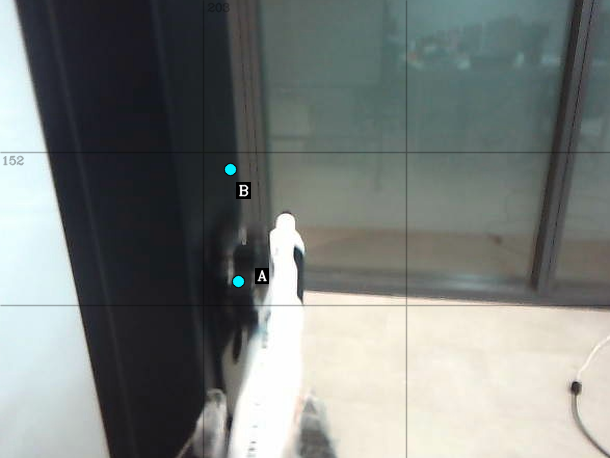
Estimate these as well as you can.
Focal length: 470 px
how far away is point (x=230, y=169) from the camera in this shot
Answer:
about 111 millimeters
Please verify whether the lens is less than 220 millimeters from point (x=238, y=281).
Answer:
yes
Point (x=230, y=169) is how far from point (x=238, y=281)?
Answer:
about 27 millimeters
